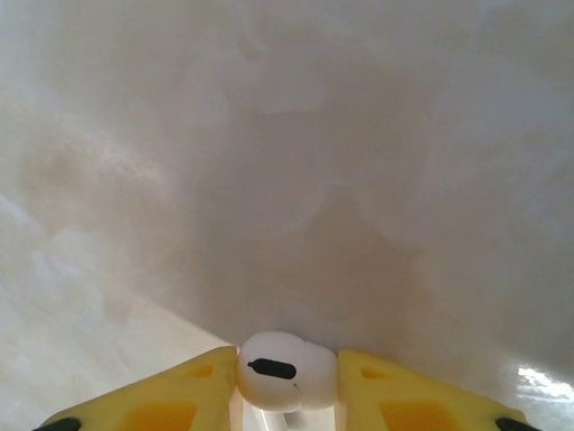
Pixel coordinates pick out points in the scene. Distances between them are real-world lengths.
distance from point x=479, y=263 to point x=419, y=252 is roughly 1.0 cm
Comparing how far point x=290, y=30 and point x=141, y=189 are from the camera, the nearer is point x=290, y=30.
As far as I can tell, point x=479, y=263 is 7.6 cm from the camera.
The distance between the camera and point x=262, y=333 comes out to 9.4 cm.
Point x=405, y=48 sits 7.0 cm from the camera.
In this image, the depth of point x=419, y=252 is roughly 8.0 cm.
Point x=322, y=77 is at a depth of 7.6 cm.
